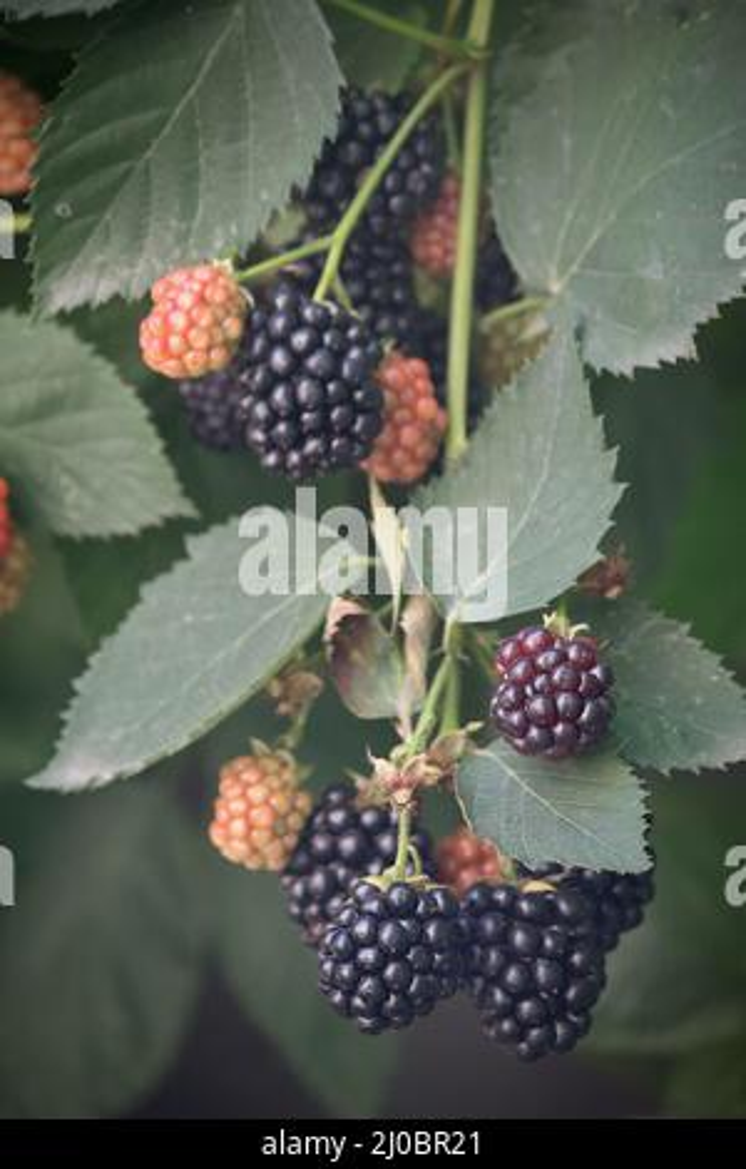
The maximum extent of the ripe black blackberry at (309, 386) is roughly one inch.
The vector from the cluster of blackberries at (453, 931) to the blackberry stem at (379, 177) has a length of four inches.
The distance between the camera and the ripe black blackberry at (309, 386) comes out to fourteen inches.
